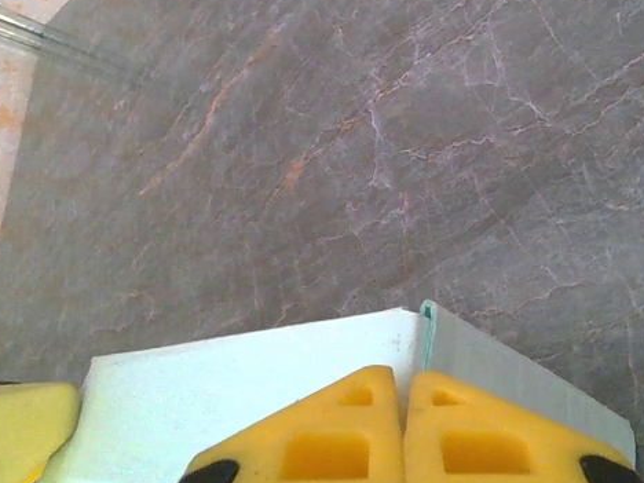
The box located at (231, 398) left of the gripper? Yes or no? Yes
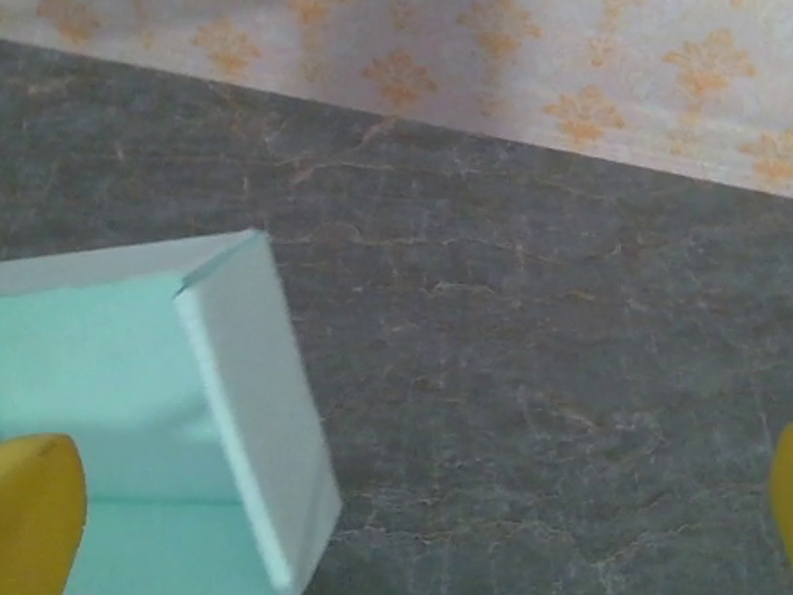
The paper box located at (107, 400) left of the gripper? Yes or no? Yes
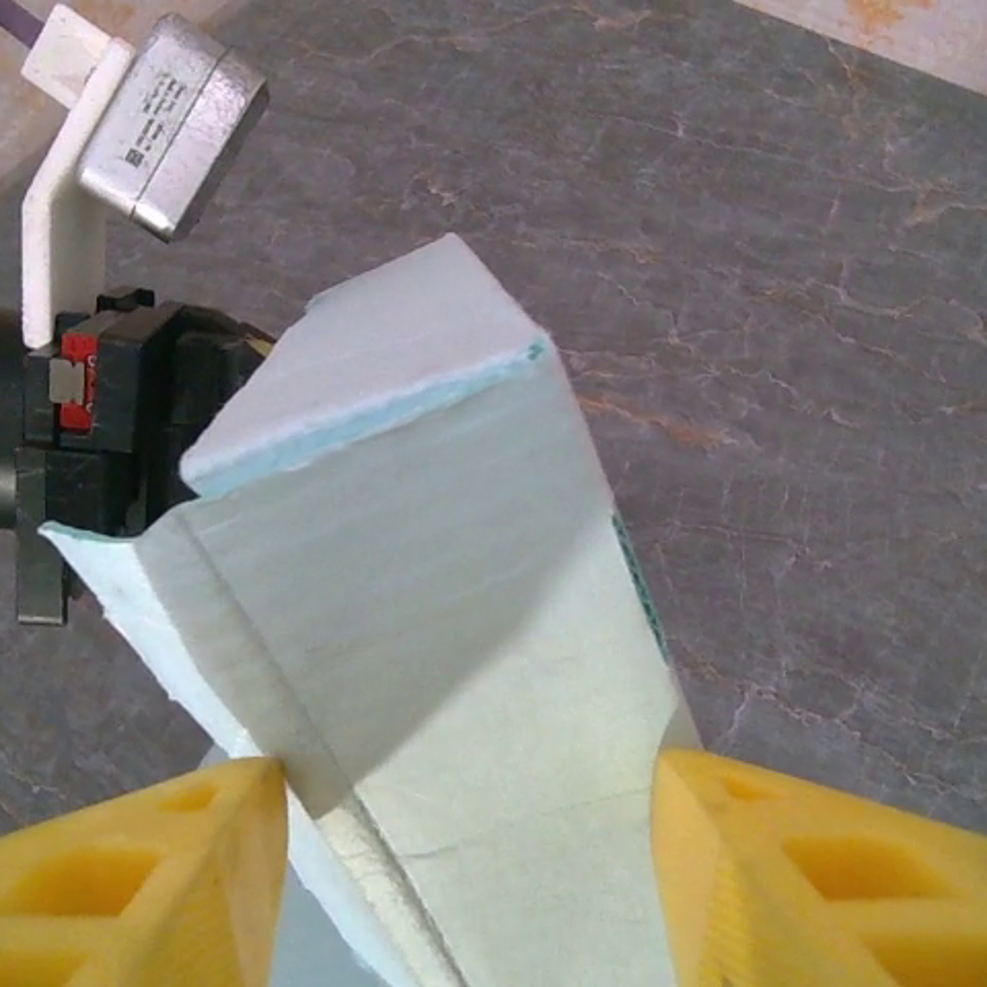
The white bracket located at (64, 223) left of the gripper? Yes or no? Yes
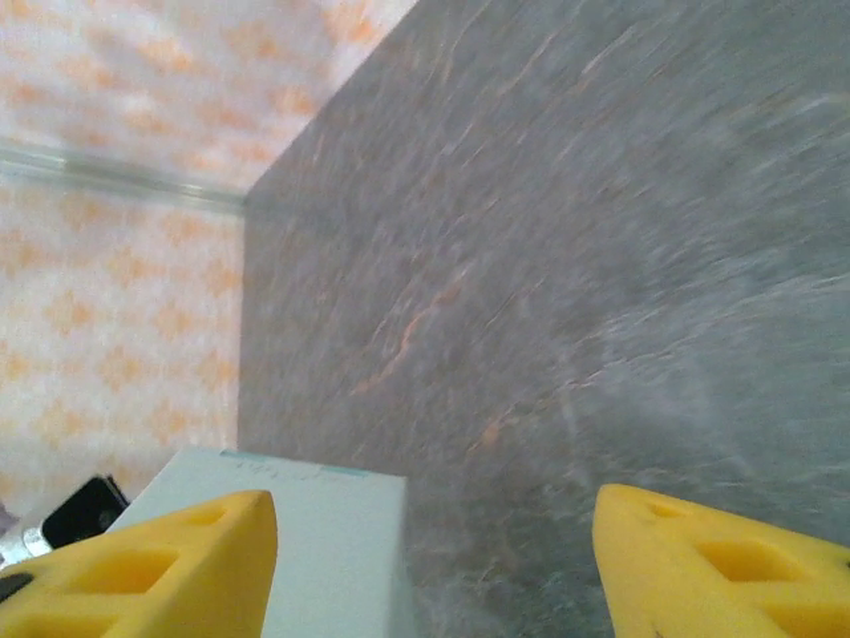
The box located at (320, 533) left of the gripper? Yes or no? Yes
